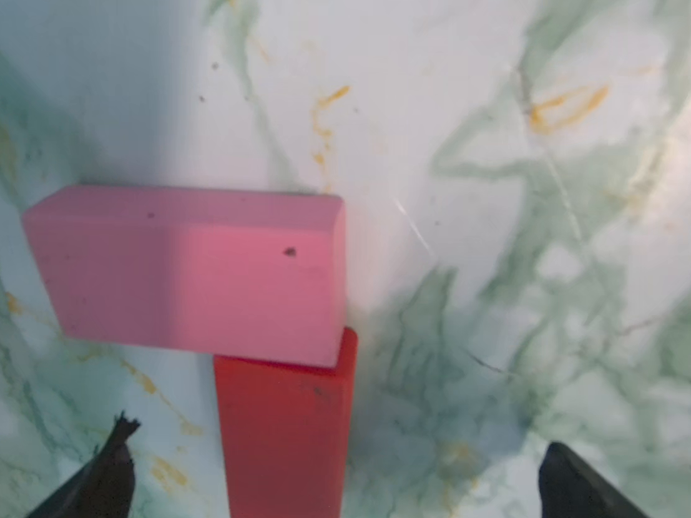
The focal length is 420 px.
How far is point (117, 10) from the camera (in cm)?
7.5
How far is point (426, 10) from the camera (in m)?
0.067
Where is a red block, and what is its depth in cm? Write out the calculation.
Pixel: (284, 445)
Edges: (220, 428), (348, 440)
Size in pixels = sqrt((348 - 220)^2 + (440 - 428)^2) = 129 px
True size: about 3.0 cm
Depth = focal length * true size / size in pixels = 420 * 3.0 / 129 = 9.8 cm
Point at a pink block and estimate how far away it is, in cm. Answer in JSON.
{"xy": [188, 271], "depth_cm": 7.8}
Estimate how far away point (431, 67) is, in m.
0.070
